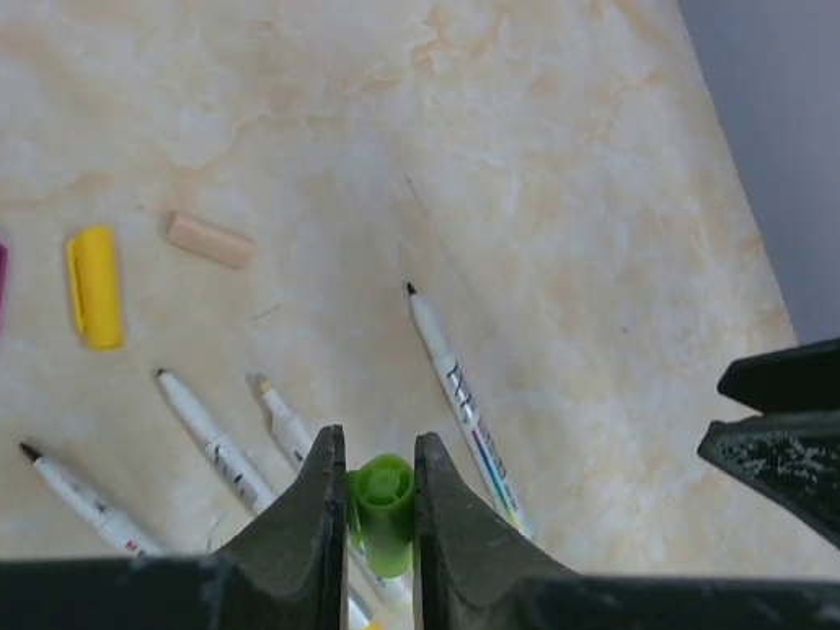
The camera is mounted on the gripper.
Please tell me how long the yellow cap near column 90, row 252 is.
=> It comes to about 1.6 in.
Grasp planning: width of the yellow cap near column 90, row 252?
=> About 0.6 in across.
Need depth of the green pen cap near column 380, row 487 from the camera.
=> Depth: 5.0 in.
